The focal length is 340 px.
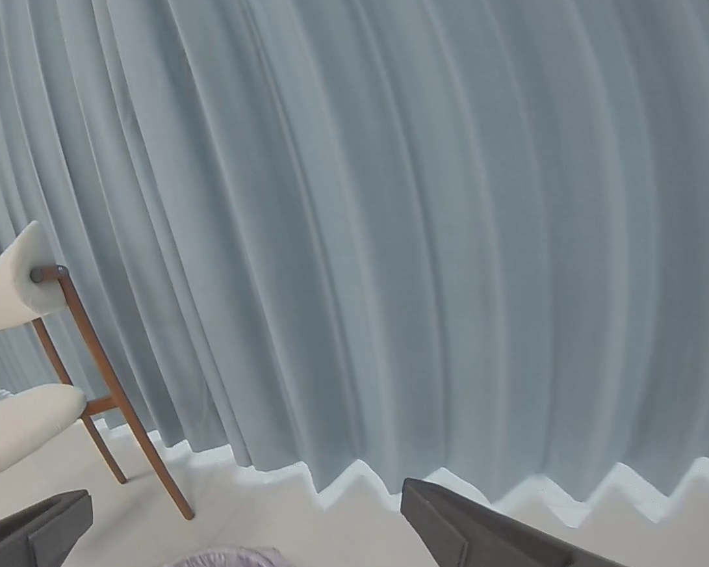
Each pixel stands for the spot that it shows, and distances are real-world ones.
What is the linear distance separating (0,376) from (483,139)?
315.1 cm

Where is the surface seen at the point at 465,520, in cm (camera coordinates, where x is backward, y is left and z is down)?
(-6.8, -2.9, 5.3)

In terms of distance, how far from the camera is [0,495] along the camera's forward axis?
0.623m

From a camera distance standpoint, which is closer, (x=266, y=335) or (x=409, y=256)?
(x=409, y=256)

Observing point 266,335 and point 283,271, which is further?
point 266,335

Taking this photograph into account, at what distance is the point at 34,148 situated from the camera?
0.739 meters

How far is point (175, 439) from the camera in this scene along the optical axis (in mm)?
902

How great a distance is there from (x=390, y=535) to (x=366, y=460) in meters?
0.203

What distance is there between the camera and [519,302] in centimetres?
54.2

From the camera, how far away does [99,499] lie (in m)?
0.690

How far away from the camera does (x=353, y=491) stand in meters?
0.729

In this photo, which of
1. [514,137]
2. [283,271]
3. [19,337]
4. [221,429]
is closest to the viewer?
[514,137]

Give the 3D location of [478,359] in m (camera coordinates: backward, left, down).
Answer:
(-0.585, -0.220, 0.125)

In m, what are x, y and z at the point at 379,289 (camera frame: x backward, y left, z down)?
(-0.585, -0.043, 0.010)

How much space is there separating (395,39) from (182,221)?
530 mm

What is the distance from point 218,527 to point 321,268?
0.661 m

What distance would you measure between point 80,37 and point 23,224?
0.772 metres

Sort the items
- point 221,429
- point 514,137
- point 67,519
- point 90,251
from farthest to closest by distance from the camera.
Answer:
1. point 221,429
2. point 90,251
3. point 514,137
4. point 67,519

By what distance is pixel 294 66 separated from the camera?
53.3cm

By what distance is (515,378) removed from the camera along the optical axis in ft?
1.844

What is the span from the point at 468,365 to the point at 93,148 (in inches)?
39.16

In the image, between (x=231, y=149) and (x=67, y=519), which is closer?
(x=67, y=519)

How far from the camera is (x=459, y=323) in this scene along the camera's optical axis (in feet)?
1.986
